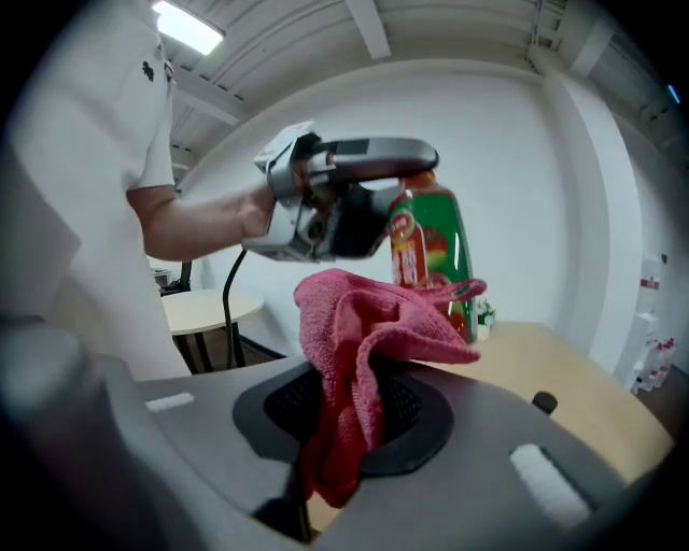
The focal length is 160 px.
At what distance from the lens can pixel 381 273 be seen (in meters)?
1.00

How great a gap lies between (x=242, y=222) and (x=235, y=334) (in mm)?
1352

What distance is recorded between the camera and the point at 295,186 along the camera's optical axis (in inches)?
5.09

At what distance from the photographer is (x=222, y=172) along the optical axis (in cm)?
164.2

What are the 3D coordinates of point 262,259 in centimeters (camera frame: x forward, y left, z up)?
(141.2, 77.5, 11.7)

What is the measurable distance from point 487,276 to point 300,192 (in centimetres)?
104.2

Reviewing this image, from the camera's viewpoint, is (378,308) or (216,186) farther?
(216,186)

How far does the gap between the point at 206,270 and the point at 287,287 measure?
1.62m

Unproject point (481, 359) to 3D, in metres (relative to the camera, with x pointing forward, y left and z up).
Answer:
(0.436, -0.483, -0.311)

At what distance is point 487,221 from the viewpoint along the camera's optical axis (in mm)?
717

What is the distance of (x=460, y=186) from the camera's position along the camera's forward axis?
29.65 inches

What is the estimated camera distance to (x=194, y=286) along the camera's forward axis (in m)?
2.18

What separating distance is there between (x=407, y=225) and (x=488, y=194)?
1044 millimetres

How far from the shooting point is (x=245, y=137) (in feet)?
4.65

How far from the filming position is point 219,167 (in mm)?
1683

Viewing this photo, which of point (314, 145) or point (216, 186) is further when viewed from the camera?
point (216, 186)

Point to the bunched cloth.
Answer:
(366, 334)

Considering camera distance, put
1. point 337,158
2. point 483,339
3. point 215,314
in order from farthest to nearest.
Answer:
1. point 215,314
2. point 483,339
3. point 337,158

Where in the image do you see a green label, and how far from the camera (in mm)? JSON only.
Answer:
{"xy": [432, 249], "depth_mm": 101}
